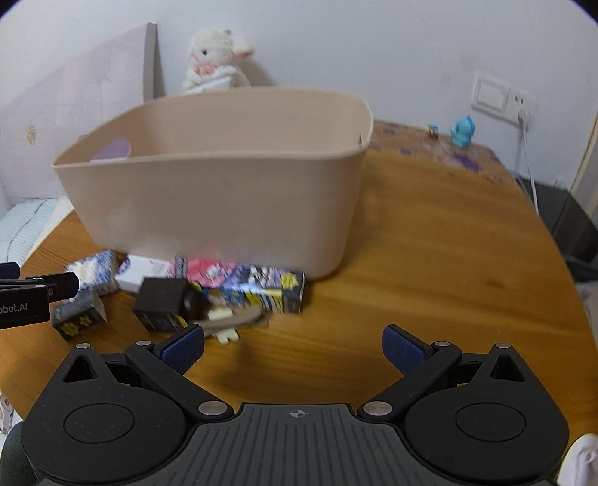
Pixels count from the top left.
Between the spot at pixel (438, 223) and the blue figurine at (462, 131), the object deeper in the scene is the blue figurine at (462, 131).
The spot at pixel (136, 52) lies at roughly 47.4 cm from the camera.
